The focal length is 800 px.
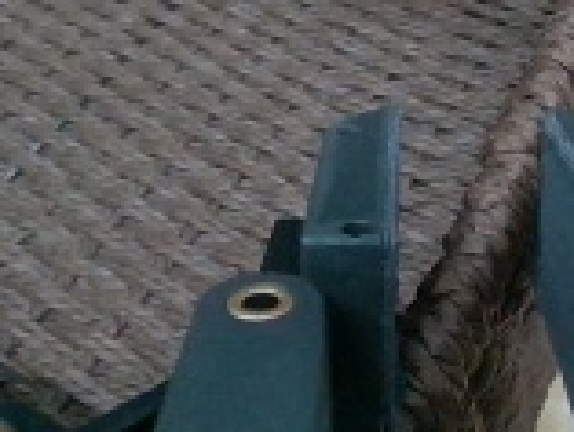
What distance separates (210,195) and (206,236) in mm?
14

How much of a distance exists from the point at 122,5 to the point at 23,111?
59mm

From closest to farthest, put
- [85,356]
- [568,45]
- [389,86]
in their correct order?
[568,45]
[85,356]
[389,86]

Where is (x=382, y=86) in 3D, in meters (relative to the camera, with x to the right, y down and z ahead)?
(0.033, -0.044, 0.268)

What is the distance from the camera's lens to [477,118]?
0.254 meters

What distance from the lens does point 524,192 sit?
0.092 meters

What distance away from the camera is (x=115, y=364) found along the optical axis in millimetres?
228

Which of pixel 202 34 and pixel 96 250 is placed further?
pixel 202 34

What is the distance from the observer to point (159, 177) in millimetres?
261

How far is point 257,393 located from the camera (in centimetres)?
6.3

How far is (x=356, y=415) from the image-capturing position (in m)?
0.078

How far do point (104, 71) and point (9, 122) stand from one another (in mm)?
36

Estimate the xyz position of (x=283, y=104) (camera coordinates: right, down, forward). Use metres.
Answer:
(-0.001, -0.038, 0.269)

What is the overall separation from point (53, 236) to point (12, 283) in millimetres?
18

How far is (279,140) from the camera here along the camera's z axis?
26.1 cm

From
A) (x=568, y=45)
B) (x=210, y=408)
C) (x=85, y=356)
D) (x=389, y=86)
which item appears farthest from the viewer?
(x=389, y=86)

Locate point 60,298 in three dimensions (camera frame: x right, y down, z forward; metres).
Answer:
(-0.064, 0.023, 0.241)

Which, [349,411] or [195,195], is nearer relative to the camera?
[349,411]

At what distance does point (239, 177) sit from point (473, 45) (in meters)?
0.094

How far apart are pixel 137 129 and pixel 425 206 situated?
0.102 metres

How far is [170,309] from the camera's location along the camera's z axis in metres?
0.234

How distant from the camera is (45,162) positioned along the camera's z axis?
272 millimetres
